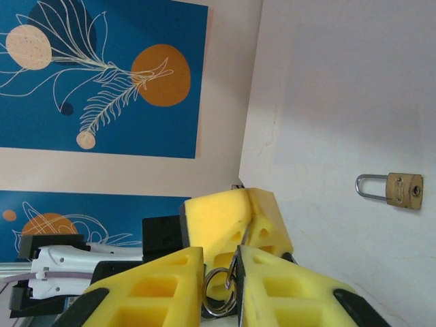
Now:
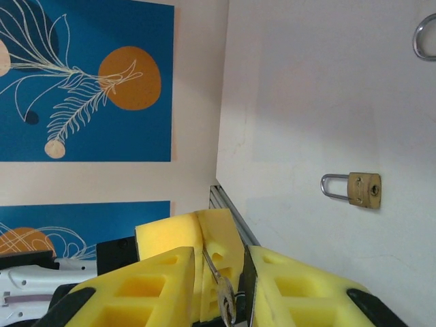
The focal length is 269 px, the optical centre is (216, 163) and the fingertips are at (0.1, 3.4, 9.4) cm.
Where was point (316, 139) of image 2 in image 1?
[352, 141]
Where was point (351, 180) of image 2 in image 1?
[391, 181]
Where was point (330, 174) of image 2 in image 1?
[366, 174]
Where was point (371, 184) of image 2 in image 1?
[413, 184]
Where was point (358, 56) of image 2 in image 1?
[403, 57]
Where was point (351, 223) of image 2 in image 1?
[387, 223]
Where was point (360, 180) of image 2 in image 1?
[400, 181]
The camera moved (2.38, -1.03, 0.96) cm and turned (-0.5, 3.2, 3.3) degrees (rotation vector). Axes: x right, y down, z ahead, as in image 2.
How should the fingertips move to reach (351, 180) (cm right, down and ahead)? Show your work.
Match in image 1: (391, 181)
Lens distortion: small
Corrected for the turn = (391, 181) rotated by (0.5, -3.2, -3.3) degrees = (371, 169)
Shift in x = 371 − 351 = 20 px
Pixels from centre = 371 − 216 = 155 px
Depth = (focal length × move right − pixels from centre × move ahead) / shift = (269 × 2.38 − 155 × 0.96) / 20 = (640.22 − 148.8) / 20 = 491.42 / 20 = 24.6 cm
Right of the camera ≈ 12.5 cm
Down from the camera ≈ 1.6 cm
Offset = (right, down, depth) − fingertips = (12.5, 1.6, 24.6) − (0.1, 3.4, 9.4) = (12.4, -1.8, 15.2) cm
Is that point where the fingertips would close? no
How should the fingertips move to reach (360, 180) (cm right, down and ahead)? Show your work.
Match in image 1: (400, 181)
Lens distortion: small, but the shift is too small to rely on once the turn is undone
Estimated depth ≈ 23.1 cm
Right of the camera = (x − centre x) × depth / focal length = (360 − 216) × 23.1 / 269 = 12.4 cm
Down from the camera = (y − centre y) × depth / focal length = (180 − 163) × 23.1 / 269 = 1.5 cm
Offset = (right, down, depth) − fingertips = (12.4, 1.5, 23.1) − (0.1, 3.4, 9.4) = (12.3, -1.9, 13.7) cm
Is that point where the fingertips would close? no
